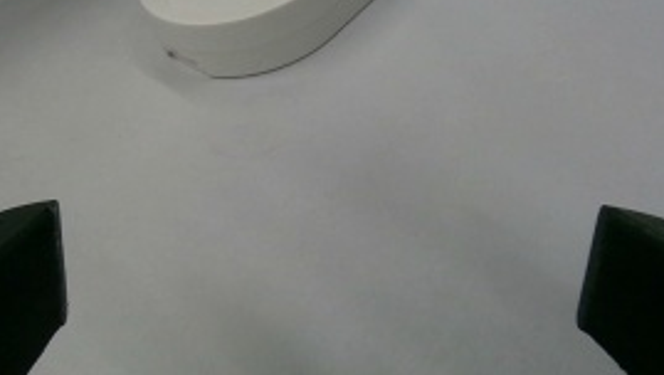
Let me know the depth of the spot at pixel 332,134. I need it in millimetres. 206 millimetres
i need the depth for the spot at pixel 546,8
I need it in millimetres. 227 millimetres
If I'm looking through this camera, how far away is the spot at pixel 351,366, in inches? 6.1 inches
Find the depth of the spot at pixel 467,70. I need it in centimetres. 21.4 centimetres
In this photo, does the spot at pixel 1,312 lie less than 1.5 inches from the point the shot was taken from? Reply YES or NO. NO
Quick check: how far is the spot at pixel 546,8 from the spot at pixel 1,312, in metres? 0.224 metres
